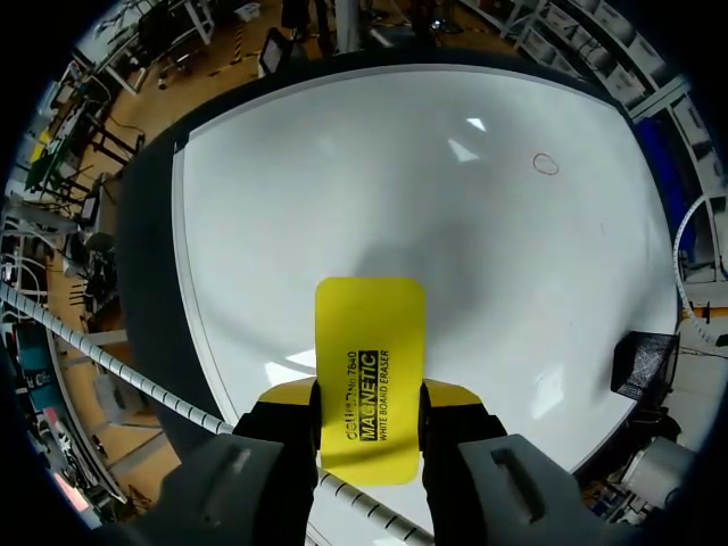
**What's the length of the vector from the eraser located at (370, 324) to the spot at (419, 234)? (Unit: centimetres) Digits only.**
10.1

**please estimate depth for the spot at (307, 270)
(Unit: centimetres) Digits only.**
17.1

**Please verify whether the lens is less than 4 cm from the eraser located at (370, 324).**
No.

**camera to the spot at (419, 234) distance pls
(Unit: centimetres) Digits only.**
17.5

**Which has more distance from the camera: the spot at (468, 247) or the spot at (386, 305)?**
spot at (468, 247)

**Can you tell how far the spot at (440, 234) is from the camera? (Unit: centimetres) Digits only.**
17.5

